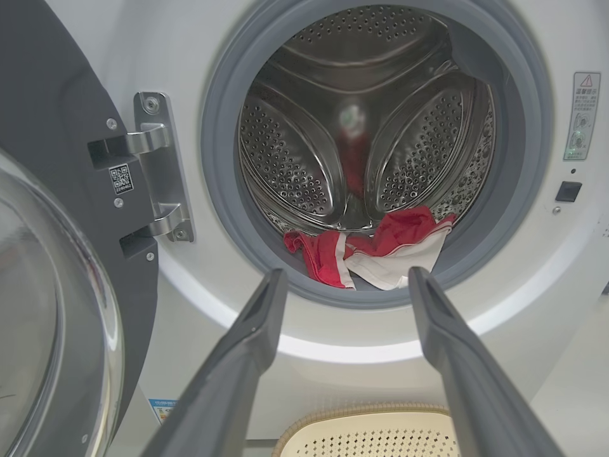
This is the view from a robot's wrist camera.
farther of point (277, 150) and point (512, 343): Point (277, 150).
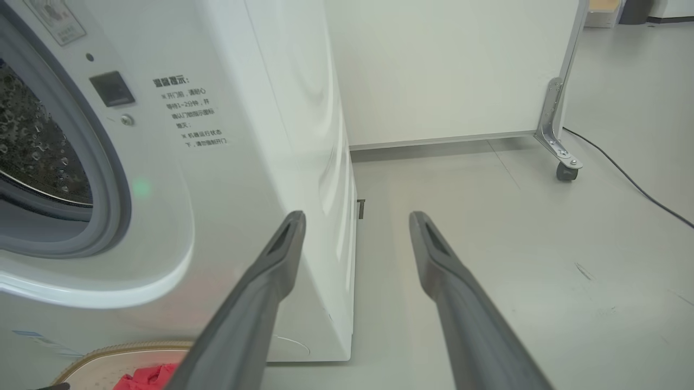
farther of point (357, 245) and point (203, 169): Point (357, 245).
